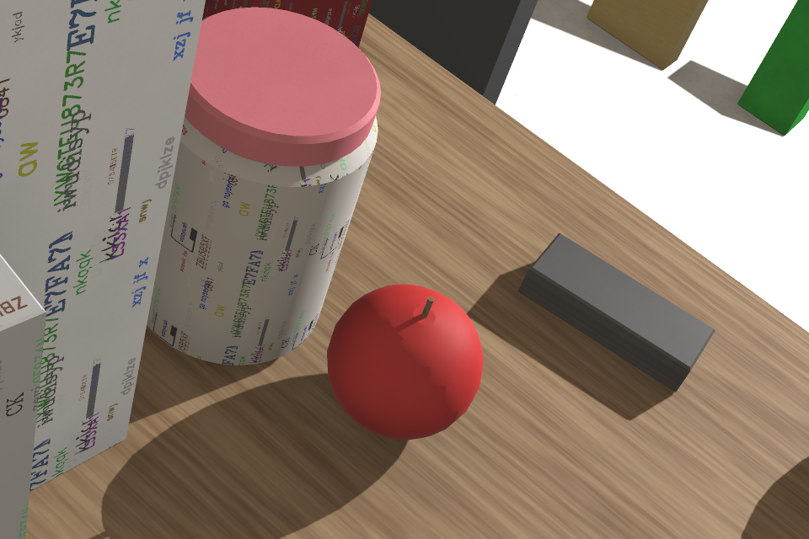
- What distance is the point at (19, 135) from the camera at? Use centimetres.
- 33.5 centimetres.
- What distance is the point at (736, 50) from the camera at? Use centimetres.
- 228.0 centimetres.
- What distance is the block at (616, 312) from the camera at? Use centimetres.
- 59.6 centimetres.
- What distance is the jar at (262, 184) from the camera at? Use centimetres.
- 45.7 centimetres.
- What distance is the point at (15, 517) from the camera at? Use centimetres.
- 37.8 centimetres.
- What distance is the point at (26, 103) from the camera at? Use centimetres.
- 32.9 centimetres.
- Which one's nearer, the point at (590, 32) or the point at (366, 37)?
- The point at (366, 37).
